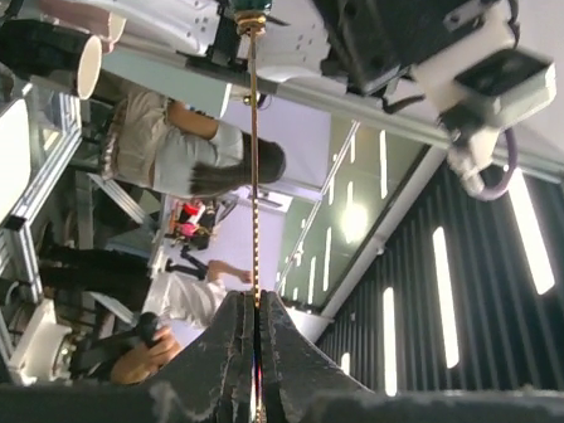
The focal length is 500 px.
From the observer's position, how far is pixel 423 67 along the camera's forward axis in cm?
30.6

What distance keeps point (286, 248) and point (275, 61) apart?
346.0cm

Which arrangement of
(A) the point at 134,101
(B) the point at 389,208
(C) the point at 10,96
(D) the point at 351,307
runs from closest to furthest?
(C) the point at 10,96 < (A) the point at 134,101 < (B) the point at 389,208 < (D) the point at 351,307

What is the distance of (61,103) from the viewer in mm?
842

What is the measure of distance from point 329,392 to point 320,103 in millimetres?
808

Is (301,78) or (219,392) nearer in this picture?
(219,392)

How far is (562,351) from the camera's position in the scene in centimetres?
228.7

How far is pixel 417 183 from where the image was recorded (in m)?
3.597

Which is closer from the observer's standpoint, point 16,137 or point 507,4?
point 507,4

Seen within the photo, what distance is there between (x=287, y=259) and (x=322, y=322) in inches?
34.08

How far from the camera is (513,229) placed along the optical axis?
277.6cm

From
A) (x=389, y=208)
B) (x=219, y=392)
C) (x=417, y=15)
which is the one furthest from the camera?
(x=389, y=208)

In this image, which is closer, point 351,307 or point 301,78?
point 301,78

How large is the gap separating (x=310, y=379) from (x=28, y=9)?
725 millimetres

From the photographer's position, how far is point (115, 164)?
6.473 ft

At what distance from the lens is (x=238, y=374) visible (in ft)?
0.262

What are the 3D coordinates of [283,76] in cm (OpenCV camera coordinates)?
(0.2, -16.0, 59.3)

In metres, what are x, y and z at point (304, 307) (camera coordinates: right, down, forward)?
(0.197, 0.879, 4.483)

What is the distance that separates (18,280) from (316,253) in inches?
130.98

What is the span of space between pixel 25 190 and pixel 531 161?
851 millimetres

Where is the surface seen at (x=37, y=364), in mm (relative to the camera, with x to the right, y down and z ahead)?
(-473, 295, 911)

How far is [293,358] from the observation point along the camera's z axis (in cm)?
8.7

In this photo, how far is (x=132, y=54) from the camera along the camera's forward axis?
844mm
